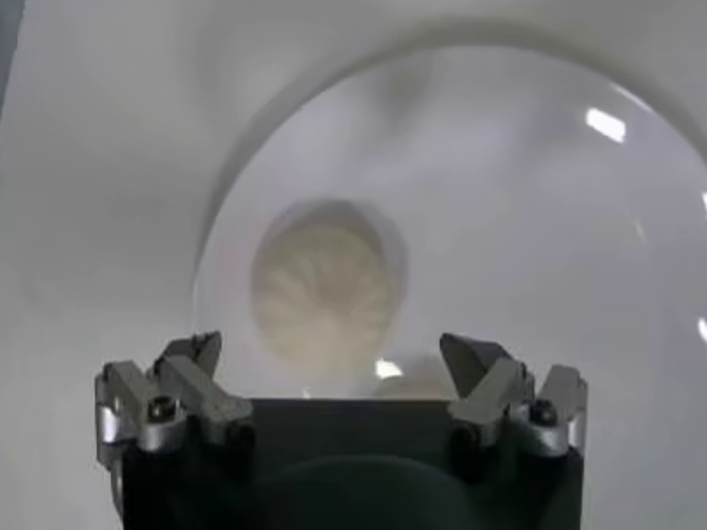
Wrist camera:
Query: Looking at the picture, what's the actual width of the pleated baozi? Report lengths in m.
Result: Around 0.082 meters
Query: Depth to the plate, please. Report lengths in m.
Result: Around 0.336 meters
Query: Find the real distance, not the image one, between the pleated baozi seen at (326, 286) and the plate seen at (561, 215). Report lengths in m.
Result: Around 0.142 meters
